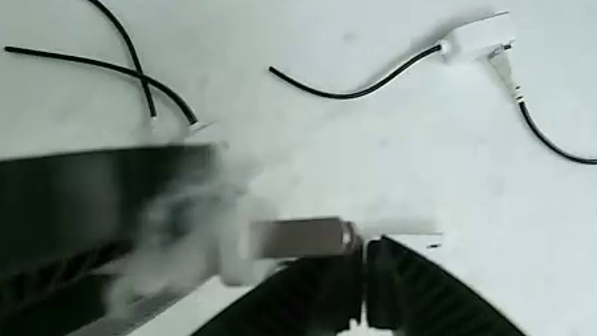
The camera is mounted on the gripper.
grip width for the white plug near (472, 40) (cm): 2.5
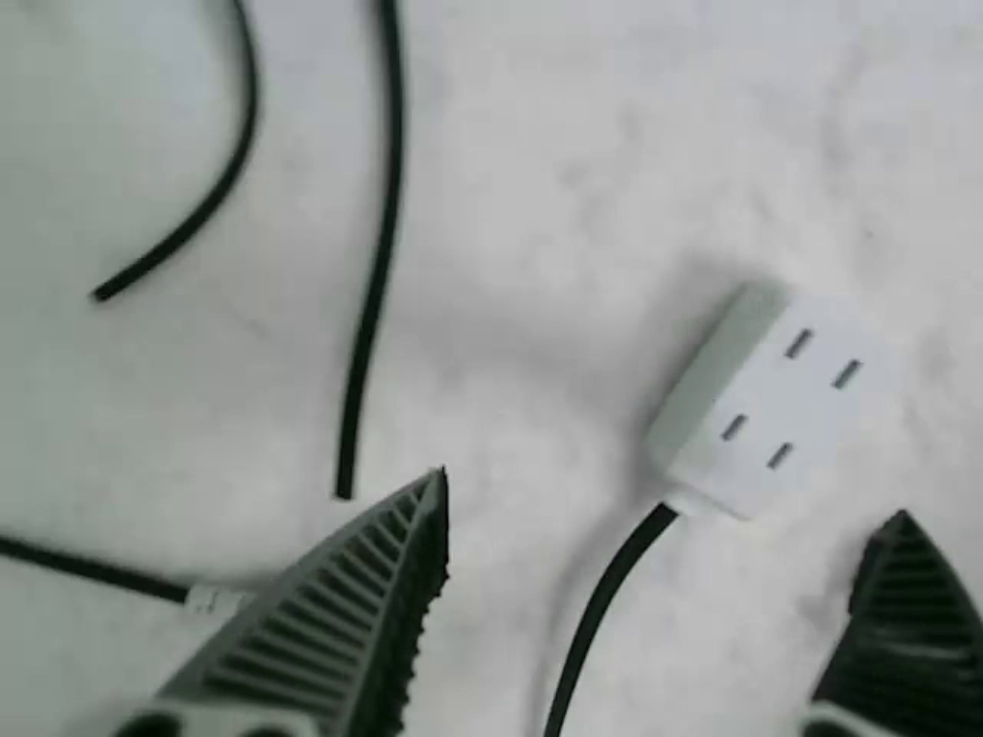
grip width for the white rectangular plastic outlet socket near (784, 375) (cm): 3.5
